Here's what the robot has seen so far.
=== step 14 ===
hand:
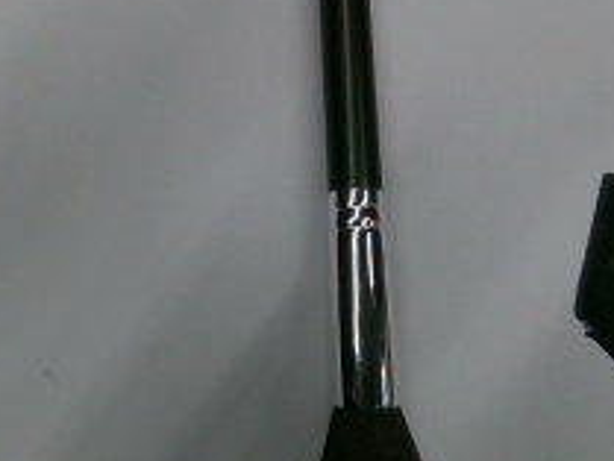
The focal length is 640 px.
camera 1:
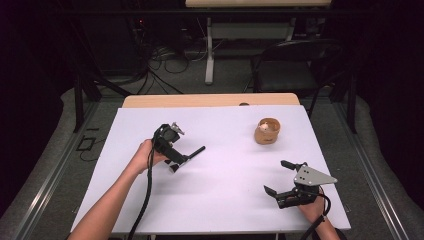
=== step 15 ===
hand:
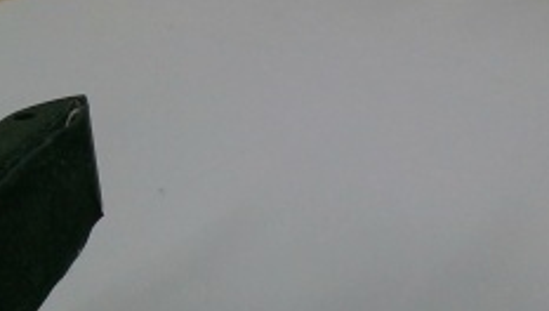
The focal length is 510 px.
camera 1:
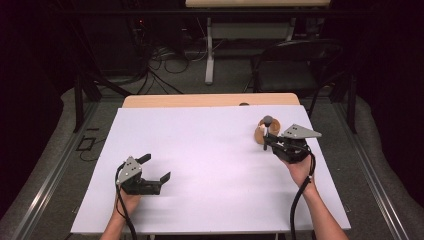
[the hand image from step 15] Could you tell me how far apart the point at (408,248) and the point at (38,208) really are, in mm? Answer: Looks like 129 mm.
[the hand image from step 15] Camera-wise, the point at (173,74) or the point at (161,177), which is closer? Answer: The point at (161,177) is the nearer one.
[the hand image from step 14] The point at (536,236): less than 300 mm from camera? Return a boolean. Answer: True
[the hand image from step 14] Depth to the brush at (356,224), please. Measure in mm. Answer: Around 139 mm.
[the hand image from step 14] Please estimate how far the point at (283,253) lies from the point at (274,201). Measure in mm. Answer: They're about 13 mm apart.
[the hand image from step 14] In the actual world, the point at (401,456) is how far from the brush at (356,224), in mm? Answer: Somewhere around 47 mm.
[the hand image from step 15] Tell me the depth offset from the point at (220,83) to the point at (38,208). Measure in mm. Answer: About -180 mm.
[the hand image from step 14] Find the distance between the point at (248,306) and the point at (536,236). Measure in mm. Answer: My estimate is 68 mm.
